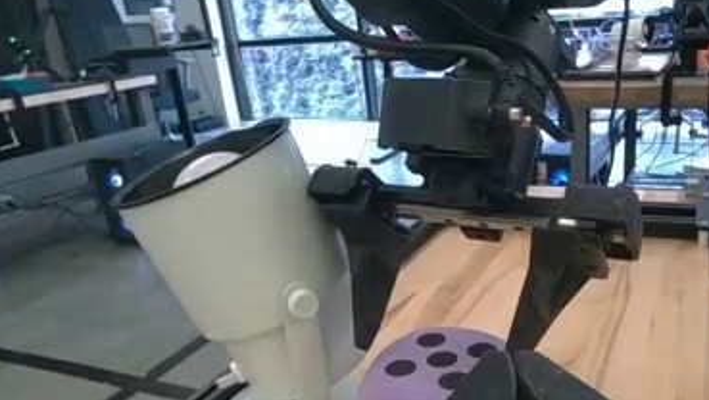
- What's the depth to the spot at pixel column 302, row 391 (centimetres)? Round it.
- The camera is separated from the spot at pixel column 302, row 391 by 37 centimetres.
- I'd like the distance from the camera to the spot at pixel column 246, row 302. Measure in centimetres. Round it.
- The distance from the camera to the spot at pixel column 246, row 302 is 36 centimetres.
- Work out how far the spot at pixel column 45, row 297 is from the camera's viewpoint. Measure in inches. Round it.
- The estimated depth of the spot at pixel column 45, row 297 from the camera is 122 inches.
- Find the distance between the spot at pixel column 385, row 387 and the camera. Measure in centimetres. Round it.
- The spot at pixel column 385, row 387 is at a depth of 32 centimetres.
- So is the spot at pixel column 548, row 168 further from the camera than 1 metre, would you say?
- yes
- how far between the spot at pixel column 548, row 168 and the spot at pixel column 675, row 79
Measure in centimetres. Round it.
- The spot at pixel column 675, row 79 lies at a distance from the spot at pixel column 548, row 168 of about 79 centimetres.
